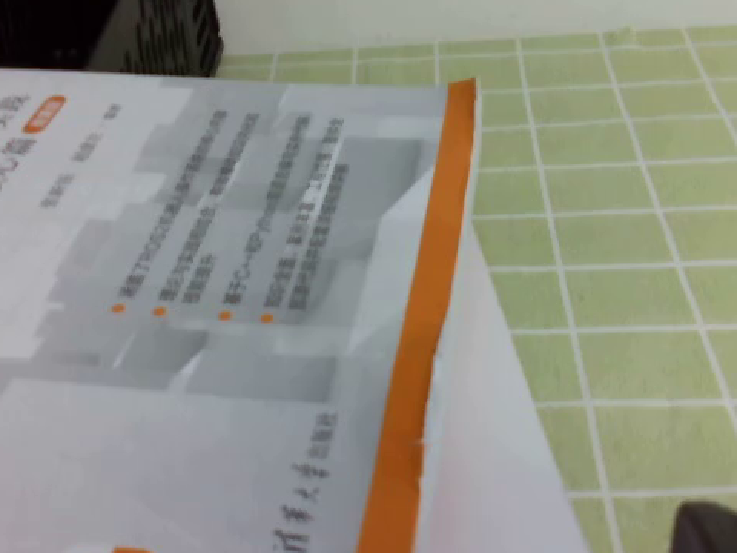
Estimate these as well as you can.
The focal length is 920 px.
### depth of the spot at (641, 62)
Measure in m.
0.550

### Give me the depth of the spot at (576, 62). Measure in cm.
55.1

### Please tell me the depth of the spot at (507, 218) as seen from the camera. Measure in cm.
44.5

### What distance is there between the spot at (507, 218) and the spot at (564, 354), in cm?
9.0

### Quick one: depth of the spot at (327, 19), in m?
0.561

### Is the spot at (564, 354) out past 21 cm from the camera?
Yes.

